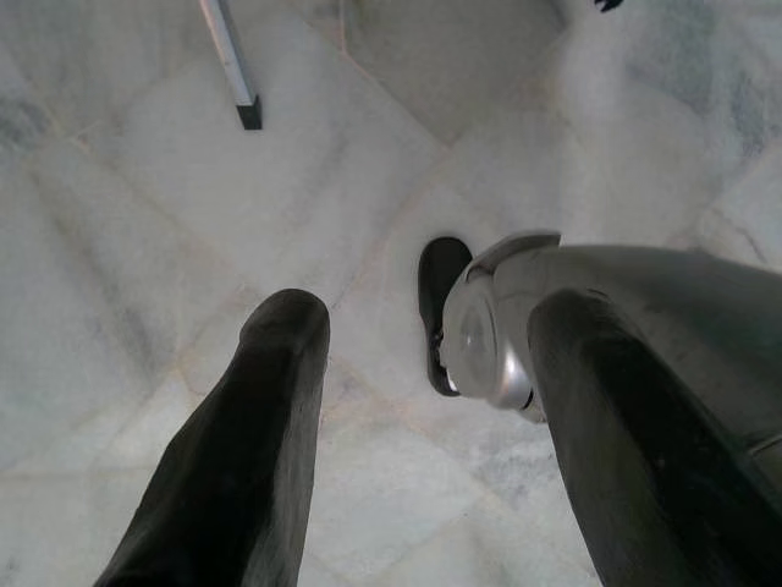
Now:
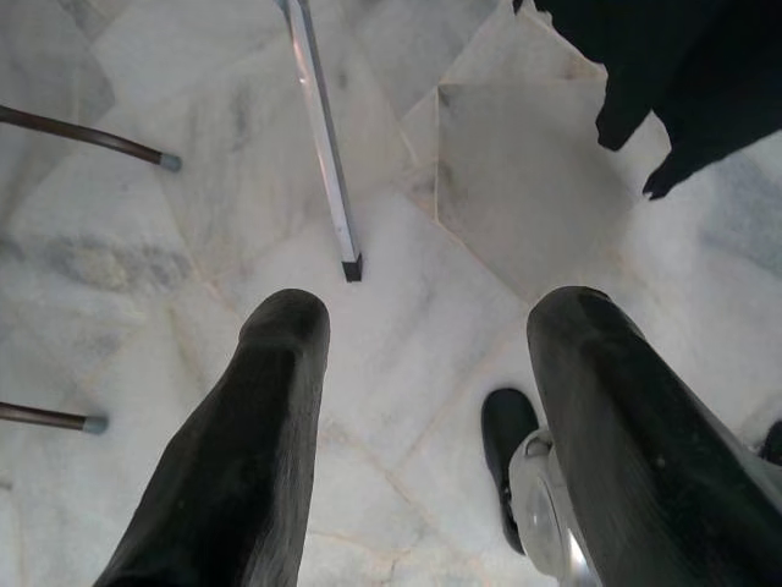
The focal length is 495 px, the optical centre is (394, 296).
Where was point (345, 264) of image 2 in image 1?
[240, 109]
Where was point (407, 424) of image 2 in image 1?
[326, 284]
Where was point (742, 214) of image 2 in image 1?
[670, 41]
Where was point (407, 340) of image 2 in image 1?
[320, 194]
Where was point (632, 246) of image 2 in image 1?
[557, 80]
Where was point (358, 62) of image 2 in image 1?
out of view
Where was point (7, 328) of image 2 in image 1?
out of view
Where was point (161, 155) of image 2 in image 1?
out of view
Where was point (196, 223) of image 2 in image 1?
[42, 59]
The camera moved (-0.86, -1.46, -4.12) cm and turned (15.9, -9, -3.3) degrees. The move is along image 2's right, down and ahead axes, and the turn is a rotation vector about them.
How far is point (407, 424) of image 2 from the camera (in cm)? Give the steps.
Match in image 1: (326, 284)
Lens distortion: small
Without the rotation = (326, 284) rotated by (-15.9, 9, 3.3) degrees = (401, 422)
Parallax in x = 401 − 407 = -6 px, too small to triangulate
Depth ≈ 63.5 cm
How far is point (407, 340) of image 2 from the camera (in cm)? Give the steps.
Match in image 1: (320, 194)
Lens distortion: small
Without the rotation = (320, 194) rotated by (-15.9, 9, 3.3) degrees = (401, 332)
Parallax in y = 332 − 340 = -8 px, too small to triangulate
Depth ≈ 64.9 cm
